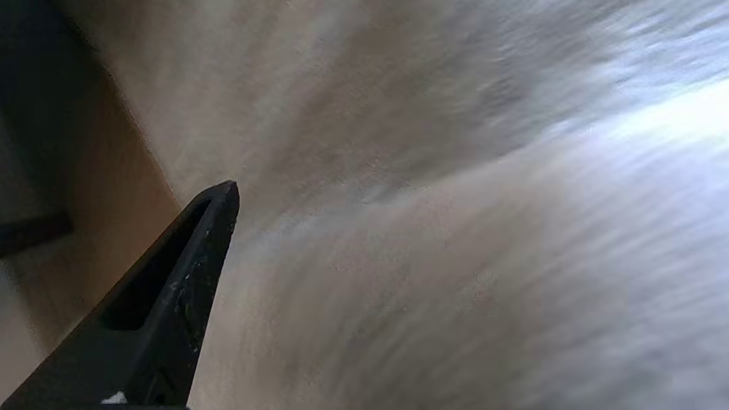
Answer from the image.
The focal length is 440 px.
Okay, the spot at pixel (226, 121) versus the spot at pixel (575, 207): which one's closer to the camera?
the spot at pixel (575, 207)

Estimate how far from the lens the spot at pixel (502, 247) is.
about 19.8 centimeters

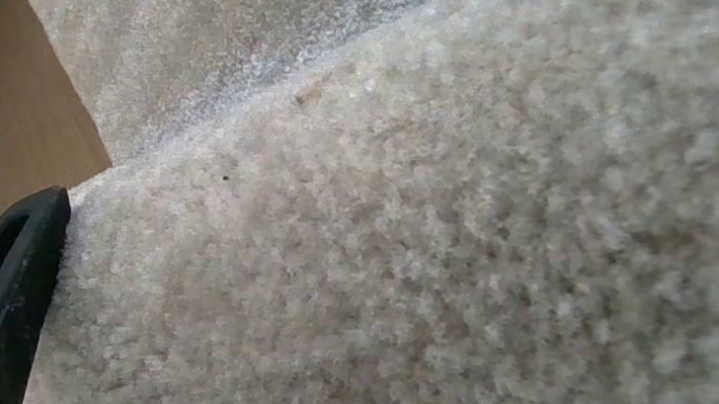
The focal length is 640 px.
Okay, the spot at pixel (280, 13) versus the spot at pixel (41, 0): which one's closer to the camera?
the spot at pixel (280, 13)

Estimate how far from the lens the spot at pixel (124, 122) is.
about 28.6 centimeters

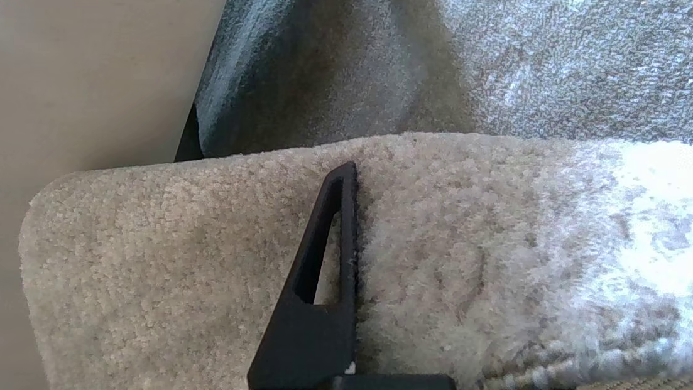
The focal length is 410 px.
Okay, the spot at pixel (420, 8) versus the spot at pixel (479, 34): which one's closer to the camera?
the spot at pixel (479, 34)

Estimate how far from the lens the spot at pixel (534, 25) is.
about 26.2 centimeters

